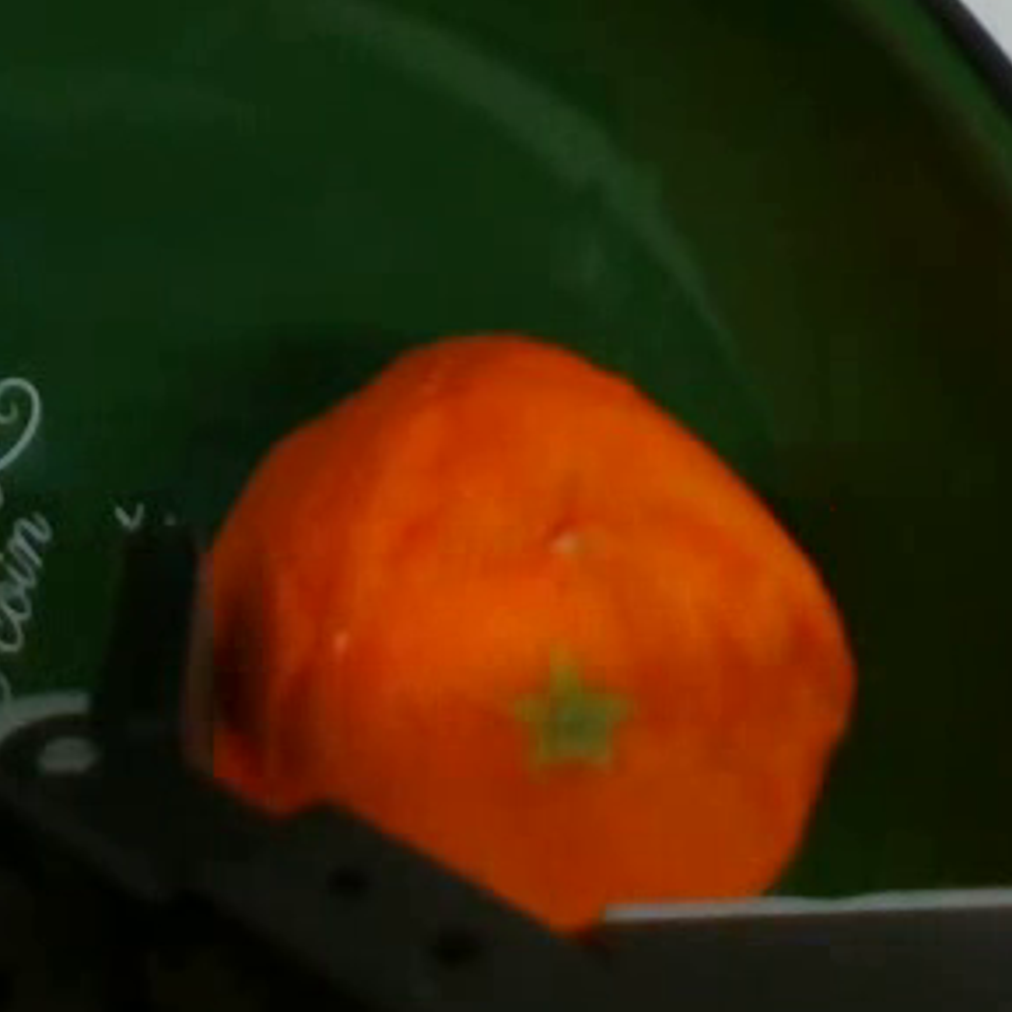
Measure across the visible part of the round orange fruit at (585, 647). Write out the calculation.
Real size: about 5.8 cm
Endpoints: (237, 505), (830, 748)
Size in the image = sqrt((830 - 237)^2 + (748 - 505)^2) = 641 px
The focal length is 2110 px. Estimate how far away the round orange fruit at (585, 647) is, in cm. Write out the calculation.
Depth = focal length * real size / size in the image = 2110 * 5.8 / 641 = 19.1 cm
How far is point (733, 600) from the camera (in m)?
0.184
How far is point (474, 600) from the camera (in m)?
0.181
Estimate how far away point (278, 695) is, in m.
0.183
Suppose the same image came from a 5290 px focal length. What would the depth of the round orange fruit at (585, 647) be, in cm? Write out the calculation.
Depth = focal length * real size / size in the image = 5290 * 5.8 / 641 = 47.9 cm
